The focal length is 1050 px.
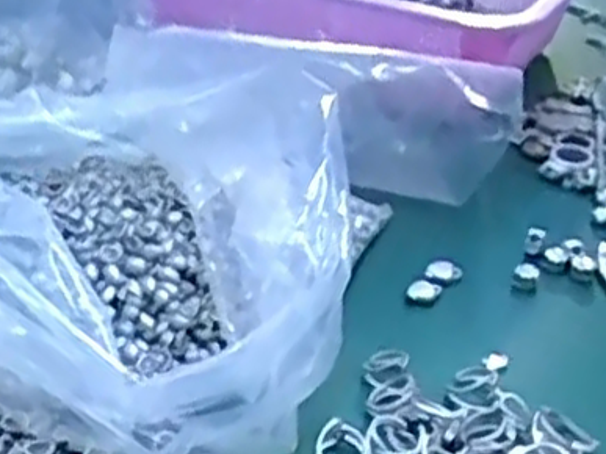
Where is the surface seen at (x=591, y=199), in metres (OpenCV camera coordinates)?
(0.152, -0.014, 0.547)

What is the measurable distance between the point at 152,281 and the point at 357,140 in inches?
5.21

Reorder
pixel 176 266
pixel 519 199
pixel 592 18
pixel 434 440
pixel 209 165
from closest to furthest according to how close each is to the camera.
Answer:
pixel 434 440 → pixel 176 266 → pixel 209 165 → pixel 519 199 → pixel 592 18

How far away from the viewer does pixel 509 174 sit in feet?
1.869

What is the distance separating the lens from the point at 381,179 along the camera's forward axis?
53.9 cm

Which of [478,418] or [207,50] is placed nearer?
[478,418]

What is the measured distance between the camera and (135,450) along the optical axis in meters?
0.382

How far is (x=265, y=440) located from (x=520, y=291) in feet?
0.536

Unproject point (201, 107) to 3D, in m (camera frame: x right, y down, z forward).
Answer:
(-0.046, -0.054, 0.477)

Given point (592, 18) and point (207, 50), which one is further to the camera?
point (592, 18)

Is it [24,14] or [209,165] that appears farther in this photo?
[24,14]

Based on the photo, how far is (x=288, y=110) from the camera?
18.14 inches

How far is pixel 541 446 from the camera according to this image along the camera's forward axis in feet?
1.302

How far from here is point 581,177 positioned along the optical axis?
0.560 metres

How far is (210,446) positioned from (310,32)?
1.059 ft

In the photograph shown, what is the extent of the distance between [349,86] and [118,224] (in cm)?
12.1

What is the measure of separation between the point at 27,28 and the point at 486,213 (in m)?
0.266

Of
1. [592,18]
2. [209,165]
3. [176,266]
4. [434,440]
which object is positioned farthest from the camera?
[592,18]

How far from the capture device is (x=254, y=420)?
395 mm

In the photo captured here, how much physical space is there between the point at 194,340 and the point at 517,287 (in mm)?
160

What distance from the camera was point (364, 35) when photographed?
0.612 metres

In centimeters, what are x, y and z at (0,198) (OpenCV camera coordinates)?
(-13.0, -1.2, 45.9)

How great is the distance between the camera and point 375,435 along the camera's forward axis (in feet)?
1.303
